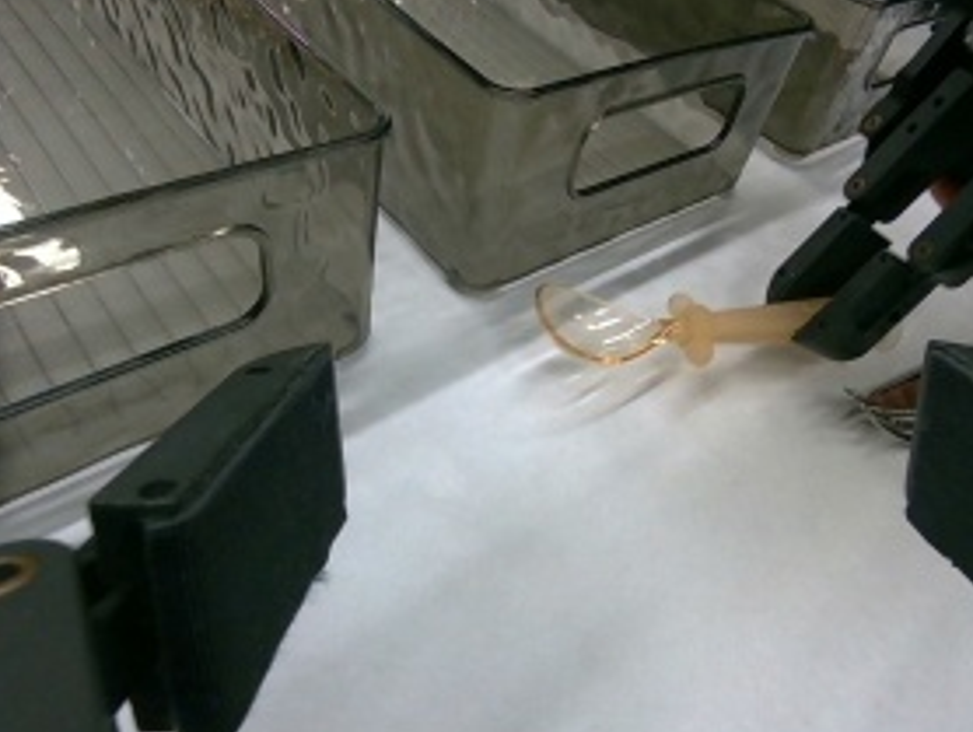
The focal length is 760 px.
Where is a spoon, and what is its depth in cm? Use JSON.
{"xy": [596, 327], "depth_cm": 25.6}
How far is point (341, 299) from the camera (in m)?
0.205
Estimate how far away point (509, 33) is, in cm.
39.0
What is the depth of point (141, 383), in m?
0.175
